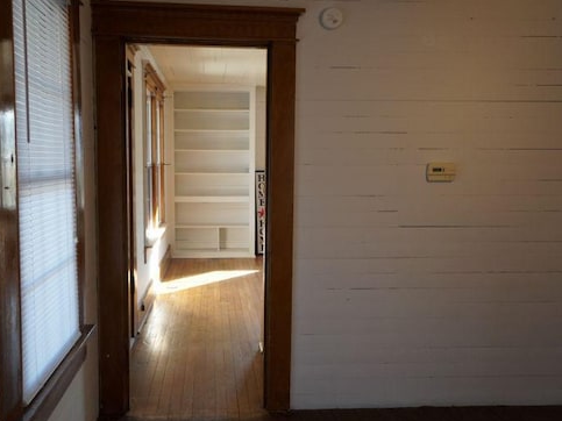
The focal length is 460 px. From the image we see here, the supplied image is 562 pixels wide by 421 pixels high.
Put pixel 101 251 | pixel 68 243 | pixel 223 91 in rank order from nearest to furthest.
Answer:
1. pixel 68 243
2. pixel 101 251
3. pixel 223 91

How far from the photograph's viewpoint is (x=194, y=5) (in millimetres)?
2423

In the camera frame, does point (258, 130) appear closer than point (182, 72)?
No

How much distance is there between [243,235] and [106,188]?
4.82 meters

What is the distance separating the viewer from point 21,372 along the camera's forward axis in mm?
1446

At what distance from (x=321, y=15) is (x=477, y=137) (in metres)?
1.13

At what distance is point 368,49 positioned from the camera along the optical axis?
2605 mm

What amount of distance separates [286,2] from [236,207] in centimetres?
484

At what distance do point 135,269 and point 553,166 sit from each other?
2.92 metres

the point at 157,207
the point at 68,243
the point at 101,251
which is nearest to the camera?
the point at 68,243

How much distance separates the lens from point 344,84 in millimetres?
2604

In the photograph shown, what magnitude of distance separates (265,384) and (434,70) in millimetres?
2048

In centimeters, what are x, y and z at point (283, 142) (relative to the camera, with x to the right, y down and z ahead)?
(1, -38, 256)

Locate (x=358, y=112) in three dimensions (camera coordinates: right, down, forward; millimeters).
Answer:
(434, -553, 2630)

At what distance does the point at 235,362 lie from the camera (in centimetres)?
336

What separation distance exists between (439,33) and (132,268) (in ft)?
7.93

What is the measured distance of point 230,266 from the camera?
640 centimetres

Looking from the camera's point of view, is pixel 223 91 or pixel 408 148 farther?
pixel 223 91

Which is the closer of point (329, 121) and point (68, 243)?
point (68, 243)

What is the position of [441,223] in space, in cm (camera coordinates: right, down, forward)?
(93, 8, 275)

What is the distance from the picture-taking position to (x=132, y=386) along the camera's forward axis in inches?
116

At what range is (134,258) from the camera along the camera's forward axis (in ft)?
11.2

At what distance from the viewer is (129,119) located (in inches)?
128
